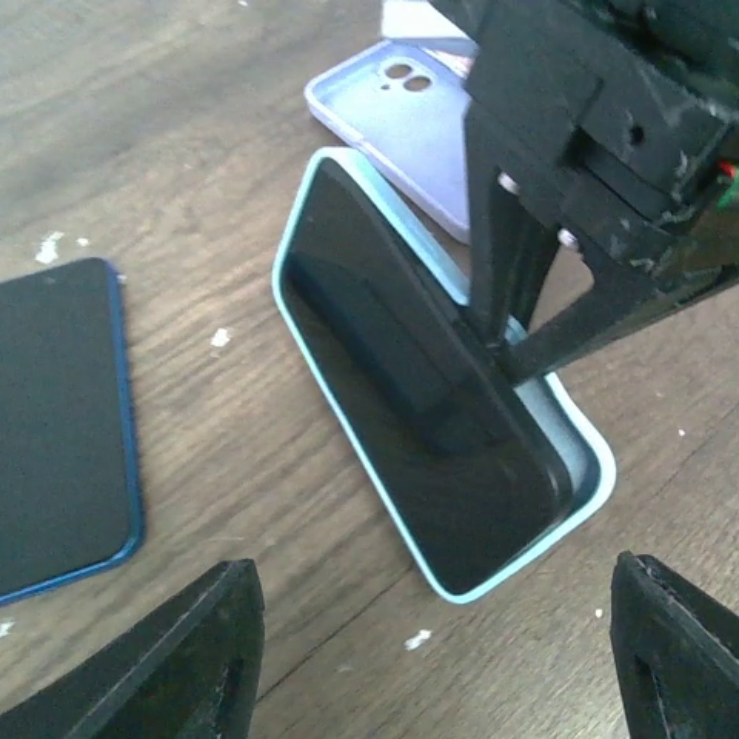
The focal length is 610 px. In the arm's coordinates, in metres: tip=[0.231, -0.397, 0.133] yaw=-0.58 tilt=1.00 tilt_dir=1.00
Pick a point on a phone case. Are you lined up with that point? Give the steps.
Phone case: at (401, 119)
Where the gripper would land if lowered straight down: (446, 675)
Gap right in the image ≈ -0.019 m
Gap up in the image ≈ 0.276 m
Image right, in the arm's axes = (cos(yaw), sin(yaw)) = (cos(-0.58), sin(-0.58)) = (0.836, -0.548)
Image up, in the arm's axes = (-sin(yaw), cos(yaw)) = (0.548, 0.836)
Move = gap right * image right + gap up * image up = -0.019 * (0.836, -0.548) + 0.276 * (0.548, 0.836) = (0.135, 0.241) m
New position = tip + move = (0.231, -0.397) + (0.135, 0.241) = (0.366, -0.156) m
Distance to move = sqrt(0.135^2 + 0.241^2) = 0.276 m
Lined up (within 0.02 m)? 0.276 >= 0.02, so no
